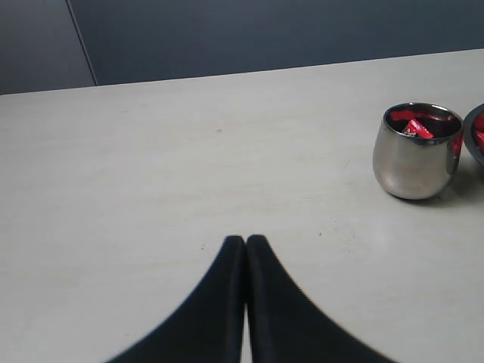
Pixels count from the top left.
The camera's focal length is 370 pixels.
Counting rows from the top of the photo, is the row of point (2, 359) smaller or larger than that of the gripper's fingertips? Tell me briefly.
The row number is larger for point (2, 359).
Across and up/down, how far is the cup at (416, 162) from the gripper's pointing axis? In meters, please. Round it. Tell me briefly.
Shift 0.16 meters right and 0.05 meters down.
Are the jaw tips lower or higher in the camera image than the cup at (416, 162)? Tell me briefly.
In the camera image, the jaw tips appear lower than the cup at (416, 162).
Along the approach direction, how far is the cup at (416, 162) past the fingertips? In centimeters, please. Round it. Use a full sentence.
To be level with the cup at (416, 162), the gripper must still advance 23 centimeters.
